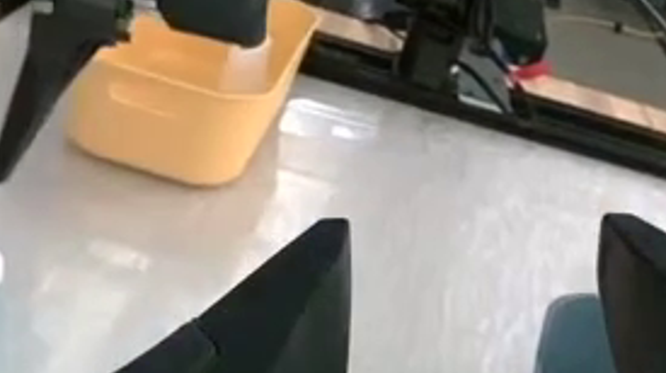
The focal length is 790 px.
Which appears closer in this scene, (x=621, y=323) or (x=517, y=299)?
(x=621, y=323)

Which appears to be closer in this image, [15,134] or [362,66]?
[15,134]

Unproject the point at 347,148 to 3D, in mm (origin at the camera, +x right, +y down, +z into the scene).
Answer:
(14, -31, 630)

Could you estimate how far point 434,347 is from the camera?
0.46 meters

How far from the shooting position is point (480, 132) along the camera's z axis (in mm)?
717

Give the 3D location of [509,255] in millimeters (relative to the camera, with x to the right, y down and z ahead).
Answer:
(127, 49, 558)

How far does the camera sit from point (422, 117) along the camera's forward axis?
0.72 m

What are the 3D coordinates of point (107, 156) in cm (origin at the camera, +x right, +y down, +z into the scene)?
(-14.2, -2.0, 52.3)

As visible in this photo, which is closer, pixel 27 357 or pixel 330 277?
pixel 330 277

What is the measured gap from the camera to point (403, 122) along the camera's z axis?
0.70 meters

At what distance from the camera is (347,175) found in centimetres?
59.7

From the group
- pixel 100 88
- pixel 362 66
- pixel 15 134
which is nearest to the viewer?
pixel 15 134

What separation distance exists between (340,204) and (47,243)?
19.4 centimetres

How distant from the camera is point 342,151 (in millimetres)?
630

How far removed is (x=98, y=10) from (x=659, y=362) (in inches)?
10.43

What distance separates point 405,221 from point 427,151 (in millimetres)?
117

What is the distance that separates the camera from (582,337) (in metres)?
0.40

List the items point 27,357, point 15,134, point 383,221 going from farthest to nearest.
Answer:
point 383,221 > point 27,357 > point 15,134

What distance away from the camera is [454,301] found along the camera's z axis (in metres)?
0.50

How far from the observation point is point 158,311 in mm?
434

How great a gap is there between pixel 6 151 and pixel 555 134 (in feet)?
1.73

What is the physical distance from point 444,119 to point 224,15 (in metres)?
0.45

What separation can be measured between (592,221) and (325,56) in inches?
11.31
